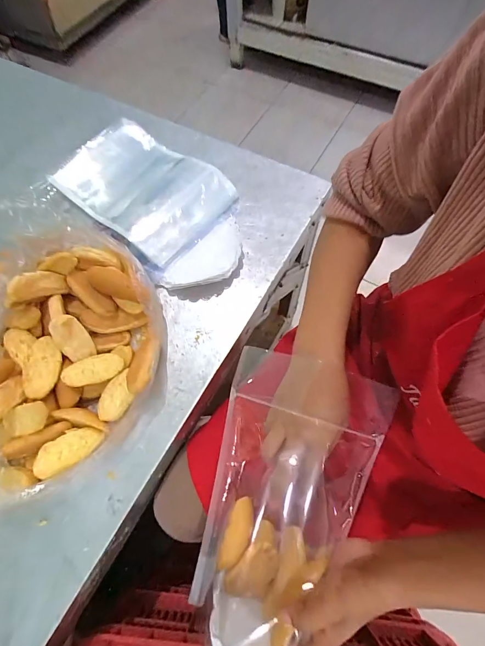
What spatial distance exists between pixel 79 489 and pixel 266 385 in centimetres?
27.7

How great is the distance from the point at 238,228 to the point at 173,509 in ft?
1.452

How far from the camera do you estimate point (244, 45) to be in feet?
5.760

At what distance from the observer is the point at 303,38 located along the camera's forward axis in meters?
1.565

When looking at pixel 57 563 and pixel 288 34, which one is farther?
pixel 288 34

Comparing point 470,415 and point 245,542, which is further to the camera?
point 245,542

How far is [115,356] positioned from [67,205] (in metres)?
0.343

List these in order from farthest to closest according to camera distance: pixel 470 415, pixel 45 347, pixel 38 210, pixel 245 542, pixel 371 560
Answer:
pixel 38 210 > pixel 45 347 > pixel 245 542 > pixel 371 560 > pixel 470 415

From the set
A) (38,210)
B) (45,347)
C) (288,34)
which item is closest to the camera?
(45,347)

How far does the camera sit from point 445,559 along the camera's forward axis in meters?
0.296

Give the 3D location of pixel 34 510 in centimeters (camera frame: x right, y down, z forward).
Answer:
(-26.1, 23.6, 38.3)

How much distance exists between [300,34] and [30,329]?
6.400ft

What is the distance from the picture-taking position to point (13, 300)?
1.277 ft

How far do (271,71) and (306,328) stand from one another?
2135 millimetres

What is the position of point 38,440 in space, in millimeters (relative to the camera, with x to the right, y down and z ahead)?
(-255, 147, 382)

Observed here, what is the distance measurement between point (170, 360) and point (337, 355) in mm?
243

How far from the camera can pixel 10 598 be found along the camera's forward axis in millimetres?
357

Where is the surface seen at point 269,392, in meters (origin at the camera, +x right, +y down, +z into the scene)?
(0.032, 0.085, 0.370)

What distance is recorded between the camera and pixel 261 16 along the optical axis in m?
1.588

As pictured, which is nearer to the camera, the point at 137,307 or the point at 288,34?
the point at 137,307

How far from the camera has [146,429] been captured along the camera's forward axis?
413 millimetres

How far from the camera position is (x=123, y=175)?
57.1cm

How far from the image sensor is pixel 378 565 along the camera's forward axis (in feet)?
0.976
